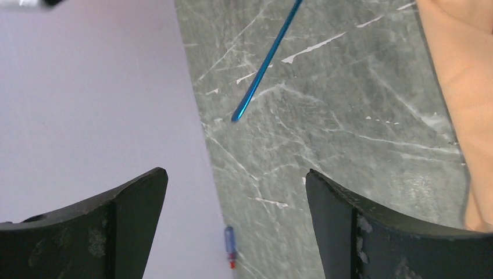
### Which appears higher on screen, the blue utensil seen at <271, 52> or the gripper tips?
The blue utensil seen at <271, 52>.

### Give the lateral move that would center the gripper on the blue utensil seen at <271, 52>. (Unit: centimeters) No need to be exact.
Right by 4 centimeters.

